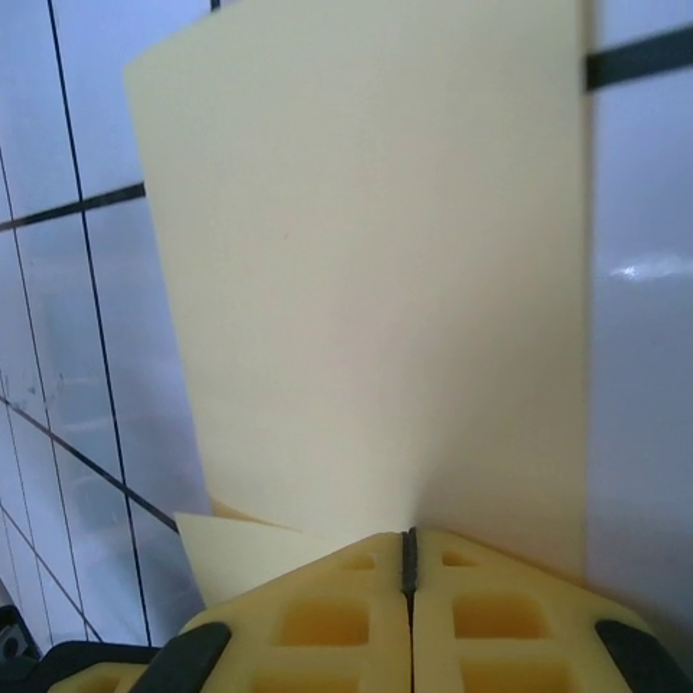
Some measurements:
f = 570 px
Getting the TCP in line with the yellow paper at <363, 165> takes 0 inches left and 2 inches up.
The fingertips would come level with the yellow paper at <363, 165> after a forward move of 1 inch.
